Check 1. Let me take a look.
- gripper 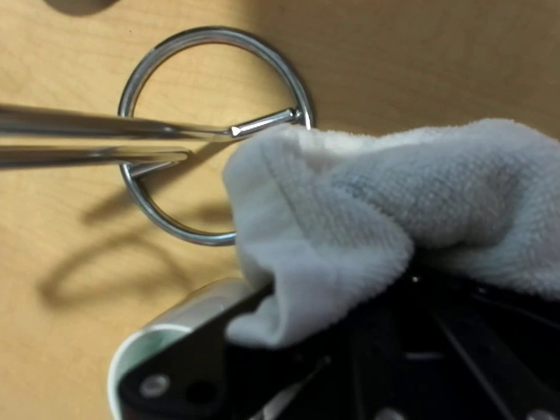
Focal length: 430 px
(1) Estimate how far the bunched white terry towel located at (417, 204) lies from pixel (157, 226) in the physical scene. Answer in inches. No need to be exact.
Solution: The direct distance between pixel (157, 226) and the bunched white terry towel located at (417, 204) works out to 9 inches.
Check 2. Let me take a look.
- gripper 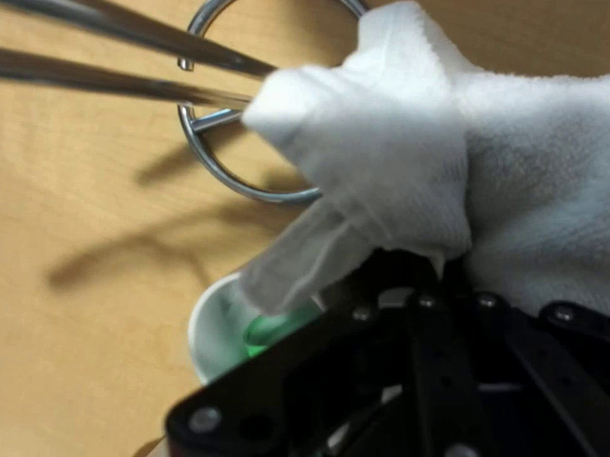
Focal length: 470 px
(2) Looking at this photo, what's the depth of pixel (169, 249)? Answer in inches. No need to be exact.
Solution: The camera sees pixel (169, 249) at a depth of 13 inches.
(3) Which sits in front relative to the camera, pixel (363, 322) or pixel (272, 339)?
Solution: Of pixel (363, 322) and pixel (272, 339), the lower depth value goes to pixel (363, 322).
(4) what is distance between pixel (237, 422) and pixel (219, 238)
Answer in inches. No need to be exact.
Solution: The segment joining pixel (237, 422) and pixel (219, 238) has a length of 9 inches.
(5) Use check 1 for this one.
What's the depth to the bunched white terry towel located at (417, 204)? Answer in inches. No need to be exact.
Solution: Looking through the camera, the bunched white terry towel located at (417, 204) is about 4 inches away.
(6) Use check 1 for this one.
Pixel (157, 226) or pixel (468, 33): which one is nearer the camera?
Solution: In the depth comparison of pixel (157, 226) and pixel (468, 33), the closer one is pixel (468, 33).
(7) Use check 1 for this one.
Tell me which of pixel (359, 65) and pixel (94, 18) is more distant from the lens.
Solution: Of pixel (359, 65) and pixel (94, 18), the one farther from the camera is pixel (94, 18).
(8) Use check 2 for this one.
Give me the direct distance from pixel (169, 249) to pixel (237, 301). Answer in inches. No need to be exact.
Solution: Measured in 3D, the distance from pixel (169, 249) to pixel (237, 301) is 4 inches.
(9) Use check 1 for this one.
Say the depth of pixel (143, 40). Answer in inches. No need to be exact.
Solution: The camera is separated from pixel (143, 40) by 11 inches.
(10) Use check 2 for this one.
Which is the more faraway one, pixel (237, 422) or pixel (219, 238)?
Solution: Between pixel (237, 422) and pixel (219, 238), the greater distance from the camera belongs to pixel (219, 238).
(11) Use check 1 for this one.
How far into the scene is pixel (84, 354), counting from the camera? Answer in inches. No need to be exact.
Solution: Pixel (84, 354) lies at roughly 13 inches from the camera.
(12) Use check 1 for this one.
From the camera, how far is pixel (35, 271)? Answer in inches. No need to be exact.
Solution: By my estimate, pixel (35, 271) is 13 inches from the camera.
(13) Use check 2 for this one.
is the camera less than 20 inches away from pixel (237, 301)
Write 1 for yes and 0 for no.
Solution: 1
